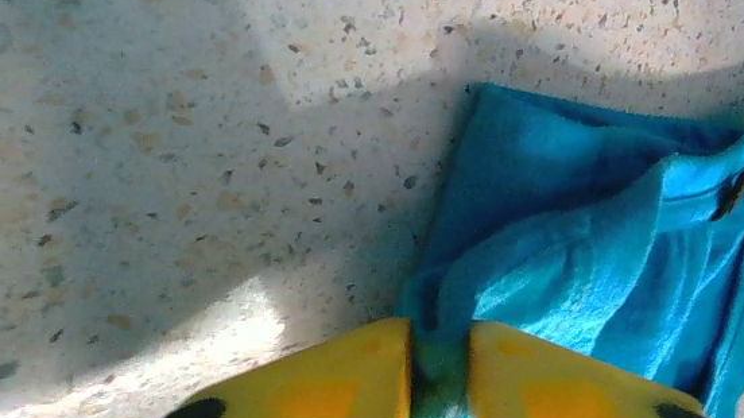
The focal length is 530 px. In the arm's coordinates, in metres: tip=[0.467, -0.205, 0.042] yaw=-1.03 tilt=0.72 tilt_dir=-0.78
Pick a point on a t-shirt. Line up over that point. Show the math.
T-shirt: pixel (607, 252)
Where the gripper would land: (438, 348)
Gap right in the picture: about 0.047 m
Gap up in the picture: about 0.004 m
Picture right, in the arm's axes = (cos(yaw), sin(yaw)) = (cos(-1.03), sin(-1.03)) = (0.515, -0.857)
Picture up, in the arm's axes = (-sin(yaw), cos(yaw)) = (0.857, 0.515)
Move = gap right * picture right + gap up * picture up = 0.047 * (0.515, -0.857) + 0.004 * (0.857, 0.515) = (0.028, -0.038) m
New position = tip + move = (0.467, -0.205) + (0.028, -0.038) = (0.495, -0.243) m
Length of the move = sqrt(0.028^2 + (-0.038)^2) = 0.047 m
Already lined up (within 0.02 m)? 0.047 >= 0.02, so no
